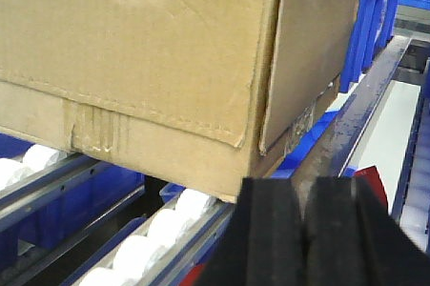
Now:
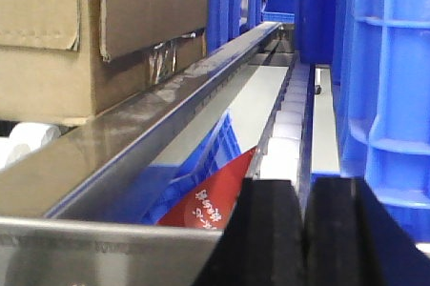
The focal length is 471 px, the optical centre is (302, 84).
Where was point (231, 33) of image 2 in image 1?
[364, 65]
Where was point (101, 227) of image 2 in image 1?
out of view
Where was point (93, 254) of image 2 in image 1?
out of view
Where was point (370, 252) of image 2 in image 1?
on the gripper
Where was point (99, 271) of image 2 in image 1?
out of view
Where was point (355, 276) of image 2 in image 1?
on the gripper
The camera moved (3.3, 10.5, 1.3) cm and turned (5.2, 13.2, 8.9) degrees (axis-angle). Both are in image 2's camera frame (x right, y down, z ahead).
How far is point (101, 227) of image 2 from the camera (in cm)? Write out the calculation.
Match in image 1: out of view, so can't triangulate
Depth by eye ≈ 15.3 cm
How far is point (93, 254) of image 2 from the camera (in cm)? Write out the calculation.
Match in image 1: out of view, so can't triangulate
Depth by eye ≈ 15.3 cm
